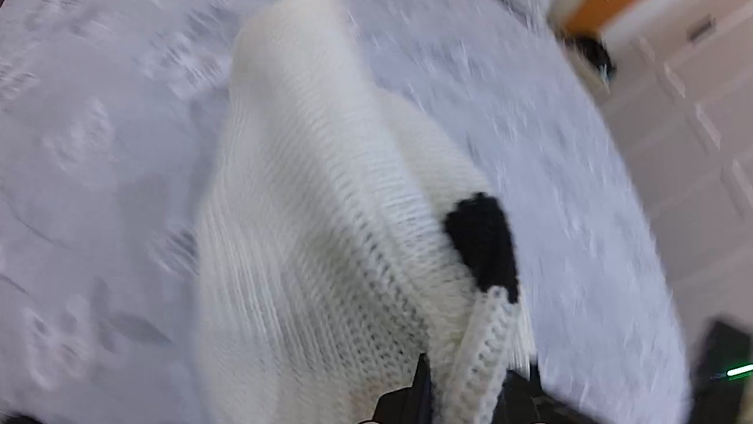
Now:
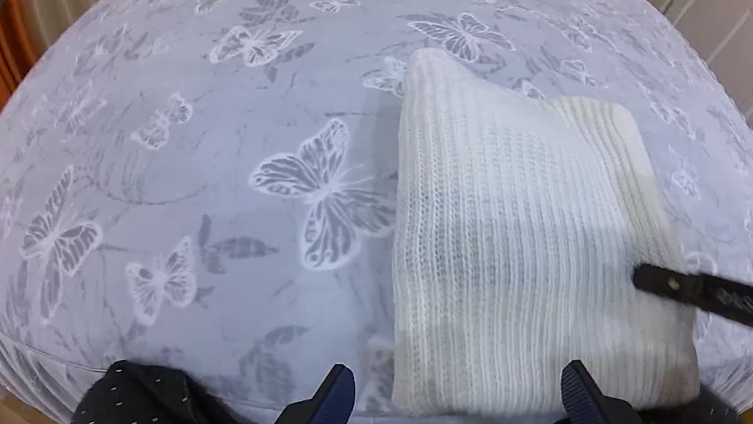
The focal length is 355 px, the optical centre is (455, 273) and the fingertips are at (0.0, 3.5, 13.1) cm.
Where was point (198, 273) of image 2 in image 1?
[92, 345]
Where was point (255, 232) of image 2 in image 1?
[151, 315]
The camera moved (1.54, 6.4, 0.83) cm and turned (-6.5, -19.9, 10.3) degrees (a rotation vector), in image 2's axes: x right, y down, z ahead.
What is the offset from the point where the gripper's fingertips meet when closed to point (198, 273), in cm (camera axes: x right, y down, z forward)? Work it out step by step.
Match in image 1: (92, 345)
Lens distortion: too large to triangulate
Depth: about 20.1 cm
Right of the camera: about -18.0 cm
Down from the camera: about 0.0 cm
Offset = (right, down, depth) - fingertips = (-18.0, 0.0, 20.1) - (0.0, 3.5, 13.1) = (-18.0, -3.5, 7.0) cm
Would closing now pinch that exact spot? no
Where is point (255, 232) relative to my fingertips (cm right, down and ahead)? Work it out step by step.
Match in image 1: (151, 315)
Lens distortion: too large to triangulate
Depth: about 22.4 cm
Right of the camera: about -14.3 cm
Down from the camera: about -2.9 cm
Offset = (right, down, depth) - fingertips = (-14.3, -2.9, 22.4) - (0.0, 3.5, 13.1) = (-14.3, -6.4, 9.3) cm
Would closing now pinch that exact spot? no
